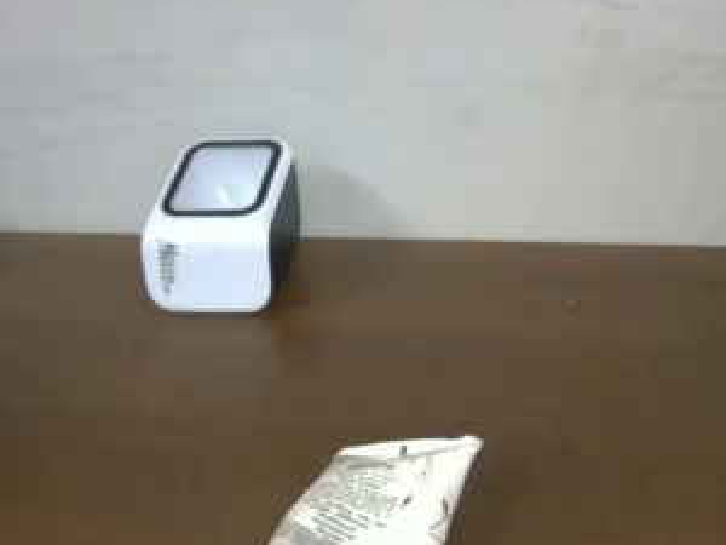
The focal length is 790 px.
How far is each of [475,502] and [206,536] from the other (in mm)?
124

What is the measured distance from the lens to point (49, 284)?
2.060ft

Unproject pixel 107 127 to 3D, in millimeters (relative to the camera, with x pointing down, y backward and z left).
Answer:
(-118, -672, 209)

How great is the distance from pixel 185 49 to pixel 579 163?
12.38 inches

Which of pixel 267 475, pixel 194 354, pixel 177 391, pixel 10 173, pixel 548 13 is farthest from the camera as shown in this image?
pixel 10 173

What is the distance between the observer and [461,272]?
58.6cm

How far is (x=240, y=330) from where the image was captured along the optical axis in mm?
531

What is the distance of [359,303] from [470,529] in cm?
23.6

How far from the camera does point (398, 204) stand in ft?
2.097

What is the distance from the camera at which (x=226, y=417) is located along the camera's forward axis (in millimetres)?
440

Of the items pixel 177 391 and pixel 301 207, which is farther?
pixel 301 207

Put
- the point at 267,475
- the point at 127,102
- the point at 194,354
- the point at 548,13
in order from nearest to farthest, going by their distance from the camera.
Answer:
the point at 267,475
the point at 194,354
the point at 548,13
the point at 127,102

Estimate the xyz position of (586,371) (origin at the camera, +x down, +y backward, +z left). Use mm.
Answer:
(58, -450, -132)

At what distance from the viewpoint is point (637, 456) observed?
0.375m

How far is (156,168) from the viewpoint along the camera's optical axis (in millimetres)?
678

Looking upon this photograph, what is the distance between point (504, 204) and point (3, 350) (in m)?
0.374

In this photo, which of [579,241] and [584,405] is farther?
[579,241]

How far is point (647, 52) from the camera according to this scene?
54.3 centimetres

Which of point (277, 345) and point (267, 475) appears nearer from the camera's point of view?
point (267, 475)

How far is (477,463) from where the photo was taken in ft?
1.255

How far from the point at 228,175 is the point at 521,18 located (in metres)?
0.235

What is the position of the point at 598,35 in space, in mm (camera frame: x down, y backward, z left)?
(-164, -546, -165)

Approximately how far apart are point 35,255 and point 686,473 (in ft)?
1.798
